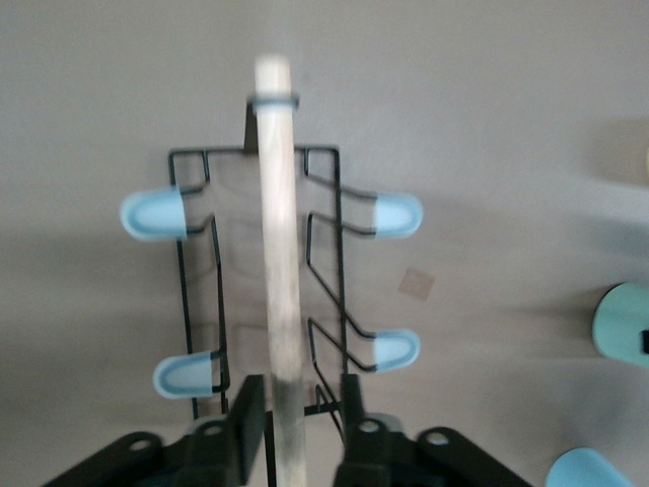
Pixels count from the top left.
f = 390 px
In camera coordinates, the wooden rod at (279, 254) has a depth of 14.6 cm.
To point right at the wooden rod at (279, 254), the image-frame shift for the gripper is up.
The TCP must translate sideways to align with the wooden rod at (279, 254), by 0.8 cm left.
